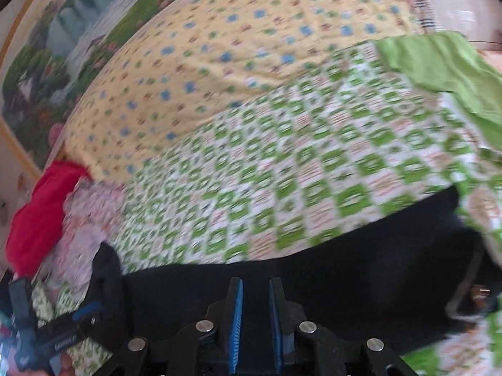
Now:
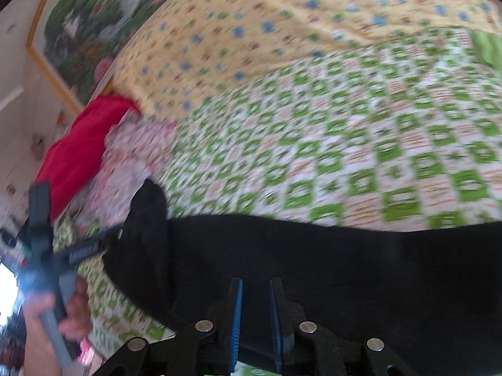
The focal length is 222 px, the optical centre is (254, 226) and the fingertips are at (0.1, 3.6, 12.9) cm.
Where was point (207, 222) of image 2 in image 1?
[150, 275]
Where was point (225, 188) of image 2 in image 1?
[164, 243]
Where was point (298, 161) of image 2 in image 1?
[217, 212]
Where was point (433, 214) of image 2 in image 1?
[314, 235]
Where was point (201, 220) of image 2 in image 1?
[148, 272]
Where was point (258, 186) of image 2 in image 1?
[188, 238]
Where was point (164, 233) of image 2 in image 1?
[119, 288]
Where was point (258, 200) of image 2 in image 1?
[188, 250]
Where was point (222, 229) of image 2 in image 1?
[163, 278]
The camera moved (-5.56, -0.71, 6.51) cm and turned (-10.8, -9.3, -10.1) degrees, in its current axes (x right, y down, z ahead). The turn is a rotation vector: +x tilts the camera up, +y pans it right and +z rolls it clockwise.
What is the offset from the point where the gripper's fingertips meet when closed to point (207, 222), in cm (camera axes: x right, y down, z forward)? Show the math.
Same point in image 1: (150, 275)
Lens distortion: too large to triangulate
Estimated depth ≈ 27.7 cm
Right of the camera = (x − centre x) × depth / focal length = (207 − 254) × 27.7 / 222 = -5.9 cm
Down from the camera = (y − centre y) × depth / focal length = (222 − 226) × 27.7 / 222 = -0.5 cm
Offset = (right, down, depth) − fingertips = (-5.9, -0.5, 27.7) − (0.1, 3.6, 12.9) = (-6.0, -4.1, 14.8) cm
Between the fingers? no
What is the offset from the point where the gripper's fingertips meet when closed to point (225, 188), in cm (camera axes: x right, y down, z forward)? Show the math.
Same point in image 1: (164, 243)
Lens distortion: too large to triangulate
Estimated depth ≈ 36.6 cm
Right of the camera ≈ -4.9 cm
Down from the camera ≈ -6.5 cm
Offset = (right, down, depth) − fingertips = (-4.9, -6.5, 36.6) − (0.1, 3.6, 12.9) = (-5.0, -10.1, 23.7) cm
Between the fingers? no
